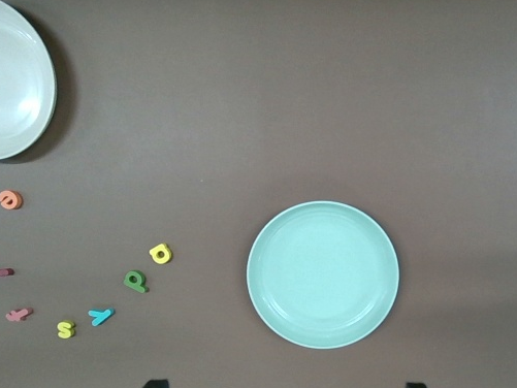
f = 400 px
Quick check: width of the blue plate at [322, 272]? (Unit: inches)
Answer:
8 inches
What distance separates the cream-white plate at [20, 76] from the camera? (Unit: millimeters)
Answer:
515 millimeters
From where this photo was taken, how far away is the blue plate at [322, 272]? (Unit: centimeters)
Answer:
54 centimeters
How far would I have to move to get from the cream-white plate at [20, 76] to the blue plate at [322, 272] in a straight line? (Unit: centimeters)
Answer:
47 centimeters
